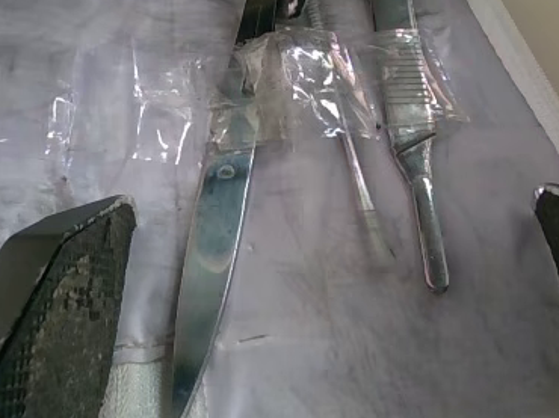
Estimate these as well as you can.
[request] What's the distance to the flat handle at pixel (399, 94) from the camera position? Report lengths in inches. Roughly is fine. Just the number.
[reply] 5
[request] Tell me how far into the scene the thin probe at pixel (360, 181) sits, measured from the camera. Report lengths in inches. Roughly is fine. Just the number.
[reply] 4
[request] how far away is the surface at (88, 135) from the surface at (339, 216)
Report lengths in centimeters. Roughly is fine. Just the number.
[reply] 5
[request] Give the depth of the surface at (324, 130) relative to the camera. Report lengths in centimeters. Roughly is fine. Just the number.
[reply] 12
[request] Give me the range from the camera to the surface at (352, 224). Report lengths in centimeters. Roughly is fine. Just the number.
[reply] 10
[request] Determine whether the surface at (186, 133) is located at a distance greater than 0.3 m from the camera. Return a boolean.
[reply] False
